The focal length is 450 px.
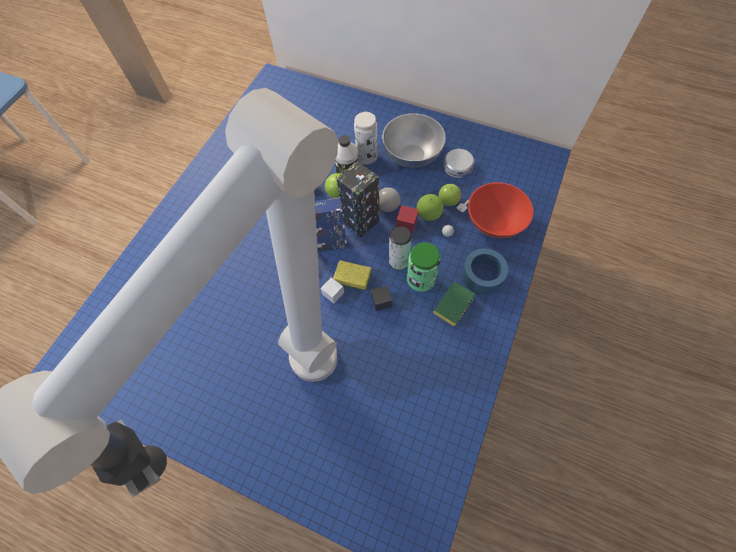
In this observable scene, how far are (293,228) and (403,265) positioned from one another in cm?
60.3

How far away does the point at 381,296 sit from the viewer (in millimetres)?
1104

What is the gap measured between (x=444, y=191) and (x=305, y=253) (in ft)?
2.234

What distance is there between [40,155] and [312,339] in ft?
7.005

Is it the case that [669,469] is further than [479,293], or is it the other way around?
[669,469]

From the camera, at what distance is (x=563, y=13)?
1103 millimetres

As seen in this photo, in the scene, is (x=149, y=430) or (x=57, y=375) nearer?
(x=57, y=375)

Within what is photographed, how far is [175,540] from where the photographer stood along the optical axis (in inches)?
57.93

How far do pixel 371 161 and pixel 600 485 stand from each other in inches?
51.19

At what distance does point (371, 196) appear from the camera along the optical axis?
3.656 feet

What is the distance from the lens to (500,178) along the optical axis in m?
1.306

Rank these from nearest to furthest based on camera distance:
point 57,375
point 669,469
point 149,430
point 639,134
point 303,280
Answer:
point 57,375 < point 303,280 < point 149,430 < point 669,469 < point 639,134

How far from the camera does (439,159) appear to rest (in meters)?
1.343

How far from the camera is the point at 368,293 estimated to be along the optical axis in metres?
1.155

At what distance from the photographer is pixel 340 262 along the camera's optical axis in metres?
1.164

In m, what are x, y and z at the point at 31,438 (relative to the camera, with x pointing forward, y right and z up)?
(0.443, -0.330, -0.160)

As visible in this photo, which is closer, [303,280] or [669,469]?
[303,280]

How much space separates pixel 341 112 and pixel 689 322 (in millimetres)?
1534

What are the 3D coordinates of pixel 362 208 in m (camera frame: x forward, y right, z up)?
(1.118, -0.015, 0.167)

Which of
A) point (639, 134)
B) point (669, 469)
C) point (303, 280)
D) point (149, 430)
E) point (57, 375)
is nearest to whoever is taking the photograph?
point (57, 375)

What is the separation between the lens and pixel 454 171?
4.218 feet

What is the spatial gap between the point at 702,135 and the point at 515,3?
160.7cm

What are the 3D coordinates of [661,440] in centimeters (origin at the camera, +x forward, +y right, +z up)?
(156.3, 101.8, -56.9)
